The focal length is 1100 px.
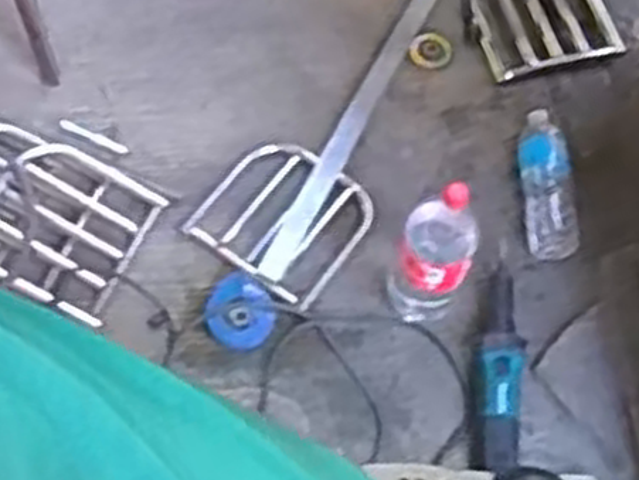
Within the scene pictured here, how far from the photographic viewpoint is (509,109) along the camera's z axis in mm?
1920

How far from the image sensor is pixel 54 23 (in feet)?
6.344

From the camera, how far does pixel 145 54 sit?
1.913 meters

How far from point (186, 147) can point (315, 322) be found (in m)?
0.385

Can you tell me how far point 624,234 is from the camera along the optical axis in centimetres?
173.6

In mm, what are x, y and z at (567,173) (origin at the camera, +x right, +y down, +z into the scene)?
(405, -109, 1792)

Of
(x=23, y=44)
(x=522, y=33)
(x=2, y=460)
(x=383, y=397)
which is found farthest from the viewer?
(x=522, y=33)

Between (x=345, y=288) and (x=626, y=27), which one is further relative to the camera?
(x=626, y=27)

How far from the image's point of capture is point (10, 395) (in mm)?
254

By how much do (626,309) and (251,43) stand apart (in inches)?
31.01

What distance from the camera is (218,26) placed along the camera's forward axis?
1945 millimetres

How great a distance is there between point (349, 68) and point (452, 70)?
0.187 m

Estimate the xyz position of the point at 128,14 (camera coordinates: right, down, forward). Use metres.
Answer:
(-0.341, -0.401, 1.947)

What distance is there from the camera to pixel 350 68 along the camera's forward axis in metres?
1.928

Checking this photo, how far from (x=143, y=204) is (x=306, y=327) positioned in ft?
1.102

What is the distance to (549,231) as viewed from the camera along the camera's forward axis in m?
1.764

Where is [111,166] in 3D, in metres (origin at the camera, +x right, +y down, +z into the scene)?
(-0.341, -0.121, 1.801)

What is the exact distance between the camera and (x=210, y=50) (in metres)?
1.927

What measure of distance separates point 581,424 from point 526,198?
38.3 centimetres

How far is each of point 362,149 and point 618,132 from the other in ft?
1.406

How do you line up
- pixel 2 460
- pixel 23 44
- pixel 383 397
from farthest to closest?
1. pixel 23 44
2. pixel 383 397
3. pixel 2 460

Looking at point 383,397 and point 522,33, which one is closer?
point 383,397
